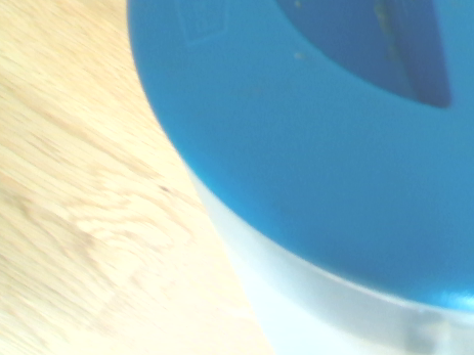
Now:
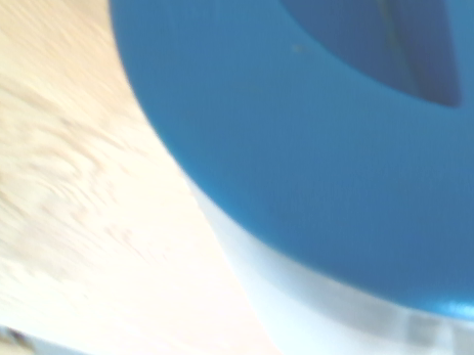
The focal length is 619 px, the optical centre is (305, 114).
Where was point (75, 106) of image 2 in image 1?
[173, 173]
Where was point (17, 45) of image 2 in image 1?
[125, 108]
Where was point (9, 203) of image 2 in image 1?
[100, 271]
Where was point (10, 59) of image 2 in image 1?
[117, 122]
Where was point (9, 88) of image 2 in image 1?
[113, 151]
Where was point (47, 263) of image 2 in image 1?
[131, 342]
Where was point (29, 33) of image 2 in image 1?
[136, 96]
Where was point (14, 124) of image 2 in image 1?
[114, 188]
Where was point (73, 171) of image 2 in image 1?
[165, 241]
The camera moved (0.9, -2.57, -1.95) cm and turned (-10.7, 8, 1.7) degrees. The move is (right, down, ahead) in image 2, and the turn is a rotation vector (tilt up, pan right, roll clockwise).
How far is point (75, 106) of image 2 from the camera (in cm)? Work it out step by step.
Match in image 1: (173, 173)
Lens distortion: small
Without the rotation = (173, 173) rotated by (10.7, -8, -1.7) degrees = (79, 62)
Shift in y = 62 - 106 = -44 px
Pixels from centre = 62 - 114 = -52 px
Depth = (focal length * move down - pixels from centre * move ahead) / shift = (619 * (-2.57) - (-52) * (-1.95)) / (-44) = (-1590.83 - 101.4) / (-44) = -1692.23 / (-44) = 38.5 cm
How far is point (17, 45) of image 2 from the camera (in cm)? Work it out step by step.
Match in image 1: (125, 108)
Lens distortion: small
Without the rotation = (125, 108) rotated by (10.7, -8, -1.7) degrees = (20, -6)
Shift in y = -6 - 45 = -51 px
Pixels from centre = -6 - 114 = -120 px
Depth = (focal length * move down - pixels from centre * move ahead) / shift = (619 * (-2.57) - (-120) * (-1.95)) / (-51) = (-1590.83 - 234) / (-51) = -1824.83 / (-51) = 35.8 cm
